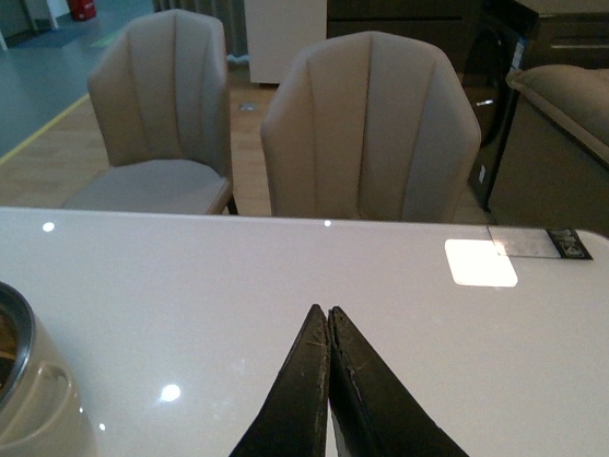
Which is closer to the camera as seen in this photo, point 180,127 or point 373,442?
point 373,442

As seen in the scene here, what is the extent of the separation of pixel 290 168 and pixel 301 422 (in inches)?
39.58

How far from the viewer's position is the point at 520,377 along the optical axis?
0.50 metres

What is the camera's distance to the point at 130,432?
17.11 inches

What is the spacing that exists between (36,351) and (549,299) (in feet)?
2.00

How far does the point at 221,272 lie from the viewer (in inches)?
25.20

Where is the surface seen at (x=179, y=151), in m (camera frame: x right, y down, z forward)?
(-0.428, -0.265, 1.475)

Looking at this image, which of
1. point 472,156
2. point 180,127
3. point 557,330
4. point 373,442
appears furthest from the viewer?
point 180,127

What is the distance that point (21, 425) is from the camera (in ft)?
1.03

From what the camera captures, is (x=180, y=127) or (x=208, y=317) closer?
(x=208, y=317)

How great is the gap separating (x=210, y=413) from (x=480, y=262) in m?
0.44

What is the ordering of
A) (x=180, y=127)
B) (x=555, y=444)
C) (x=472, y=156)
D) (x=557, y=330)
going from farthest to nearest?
1. (x=180, y=127)
2. (x=472, y=156)
3. (x=557, y=330)
4. (x=555, y=444)

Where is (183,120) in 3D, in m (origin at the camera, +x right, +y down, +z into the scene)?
(-0.393, -0.349, 1.391)

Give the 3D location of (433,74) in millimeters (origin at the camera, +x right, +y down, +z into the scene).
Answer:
(286, -341, 969)

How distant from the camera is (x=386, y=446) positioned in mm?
63

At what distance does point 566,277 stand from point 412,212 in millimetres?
512

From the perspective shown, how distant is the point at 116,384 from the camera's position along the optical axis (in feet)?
1.57

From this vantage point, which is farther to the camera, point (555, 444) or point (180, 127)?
point (180, 127)

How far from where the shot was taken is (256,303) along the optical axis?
59.2 cm

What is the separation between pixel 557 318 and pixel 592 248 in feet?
0.61

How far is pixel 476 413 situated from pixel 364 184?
753 mm

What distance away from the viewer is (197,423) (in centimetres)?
44.7

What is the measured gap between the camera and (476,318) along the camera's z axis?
1.883ft
